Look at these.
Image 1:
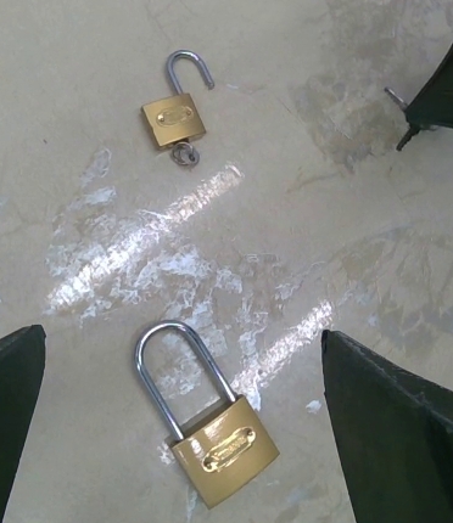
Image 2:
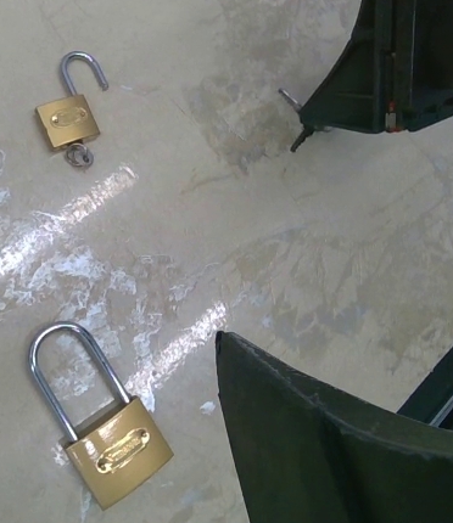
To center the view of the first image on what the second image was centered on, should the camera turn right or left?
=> right
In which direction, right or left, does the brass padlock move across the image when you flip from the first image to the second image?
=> left
